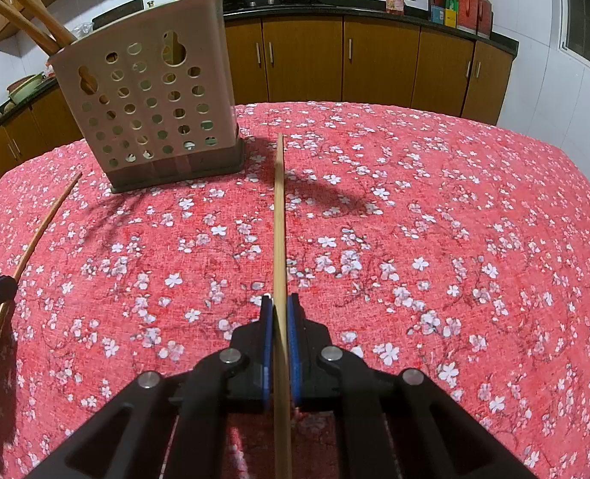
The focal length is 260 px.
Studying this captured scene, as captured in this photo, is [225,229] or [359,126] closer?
[225,229]

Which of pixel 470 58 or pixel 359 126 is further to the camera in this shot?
pixel 470 58

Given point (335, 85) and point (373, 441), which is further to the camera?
point (335, 85)

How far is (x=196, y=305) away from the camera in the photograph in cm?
13.1

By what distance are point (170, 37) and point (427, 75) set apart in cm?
149.0

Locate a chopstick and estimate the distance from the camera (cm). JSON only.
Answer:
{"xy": [278, 218], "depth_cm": 16.4}

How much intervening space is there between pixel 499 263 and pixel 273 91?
4.271 feet

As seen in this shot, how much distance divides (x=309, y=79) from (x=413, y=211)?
1231mm

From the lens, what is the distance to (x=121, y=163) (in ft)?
0.594

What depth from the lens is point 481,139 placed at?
26.6cm

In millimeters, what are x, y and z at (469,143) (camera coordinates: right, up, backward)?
(213, 116, -253)

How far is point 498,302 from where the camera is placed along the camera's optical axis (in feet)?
0.407

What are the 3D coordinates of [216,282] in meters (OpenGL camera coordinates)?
(-0.043, -0.024, -0.140)

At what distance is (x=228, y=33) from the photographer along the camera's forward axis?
900mm

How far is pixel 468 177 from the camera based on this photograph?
0.207 metres

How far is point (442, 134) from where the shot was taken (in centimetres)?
26.0

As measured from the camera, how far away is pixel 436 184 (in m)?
0.197

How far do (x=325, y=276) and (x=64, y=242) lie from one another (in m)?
0.216
